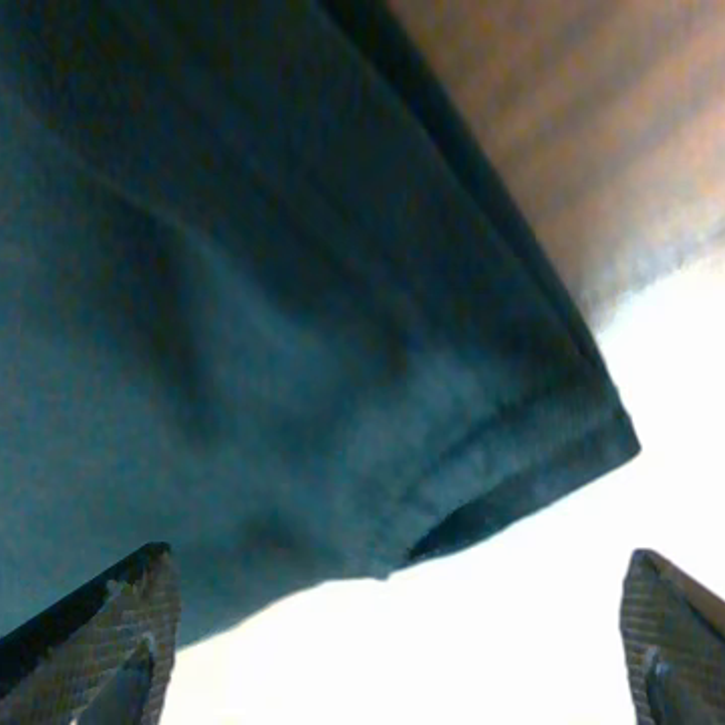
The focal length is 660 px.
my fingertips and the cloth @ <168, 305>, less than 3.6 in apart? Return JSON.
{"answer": true}

